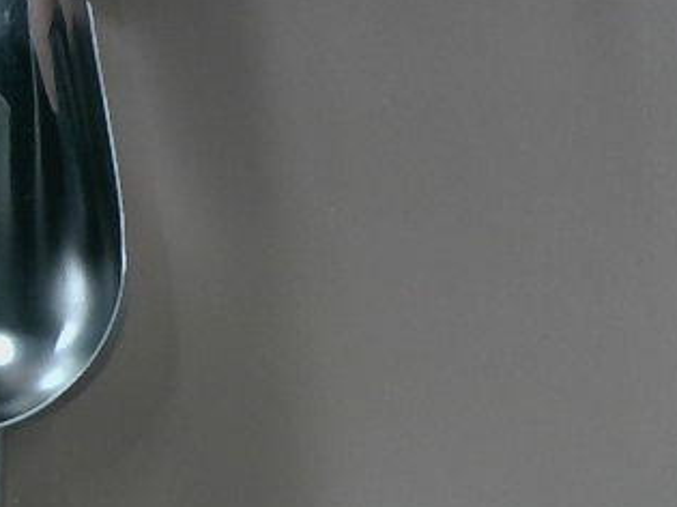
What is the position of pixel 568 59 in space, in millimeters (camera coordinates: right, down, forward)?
(77, -65, 329)

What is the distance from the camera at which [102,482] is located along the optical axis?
0.354m

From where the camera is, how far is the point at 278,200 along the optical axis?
343 millimetres

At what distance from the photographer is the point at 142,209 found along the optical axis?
34.9 cm

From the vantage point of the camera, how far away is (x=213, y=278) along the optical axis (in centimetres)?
34.6

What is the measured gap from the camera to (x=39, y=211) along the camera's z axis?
33.0cm

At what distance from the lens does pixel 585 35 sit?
0.328 m

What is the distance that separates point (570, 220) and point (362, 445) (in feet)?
0.345

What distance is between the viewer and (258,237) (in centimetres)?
34.4

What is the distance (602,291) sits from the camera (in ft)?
1.081

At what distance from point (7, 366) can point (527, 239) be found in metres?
0.172

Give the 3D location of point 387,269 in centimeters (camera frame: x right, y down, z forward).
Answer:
(1.7, 0.6, 33.9)

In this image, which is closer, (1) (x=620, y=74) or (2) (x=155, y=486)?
(1) (x=620, y=74)

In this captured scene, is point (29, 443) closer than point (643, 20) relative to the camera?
No

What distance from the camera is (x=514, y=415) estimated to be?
334mm

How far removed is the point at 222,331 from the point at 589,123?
14.4 centimetres

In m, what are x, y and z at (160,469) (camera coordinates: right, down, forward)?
(-0.062, 0.075, 0.351)

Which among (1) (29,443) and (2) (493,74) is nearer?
(2) (493,74)

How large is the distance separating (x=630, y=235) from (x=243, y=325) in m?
0.135

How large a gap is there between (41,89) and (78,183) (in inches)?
1.34

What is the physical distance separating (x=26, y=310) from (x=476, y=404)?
149 millimetres
